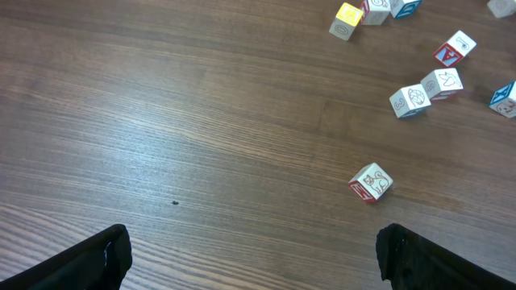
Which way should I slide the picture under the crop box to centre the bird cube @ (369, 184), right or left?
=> left
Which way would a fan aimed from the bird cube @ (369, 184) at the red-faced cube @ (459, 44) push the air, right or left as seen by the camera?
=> right
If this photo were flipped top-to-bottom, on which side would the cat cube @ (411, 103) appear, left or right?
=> right
